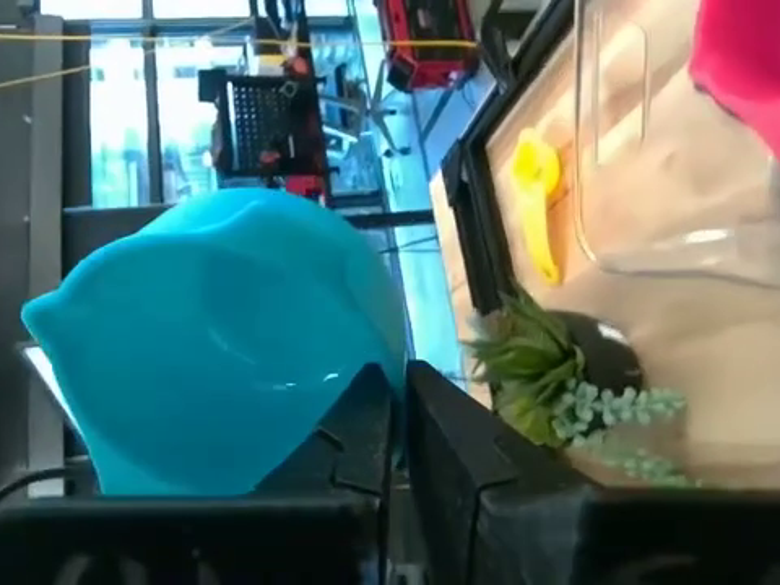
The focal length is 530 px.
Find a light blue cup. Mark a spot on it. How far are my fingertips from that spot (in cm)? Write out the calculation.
Where the fingertips would meet: pixel (399, 384), depth ≈ 10.9 cm
Light blue cup: pixel (210, 330), depth ≈ 12.0 cm
Forward = object depth - fingertip depth = 12.0 - 10.9 = 1.1 cm
Right of the fingertips ≈ -4.2 cm
Down from the fingertips ≈ -1.0 cm
Total distance = √(forward² + right² + down²) = √(1.1² + (-4.2)² + (-1.0)²) = 4.5 cm
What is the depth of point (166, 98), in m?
3.607
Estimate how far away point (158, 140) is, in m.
3.564
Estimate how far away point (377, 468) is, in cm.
6.4
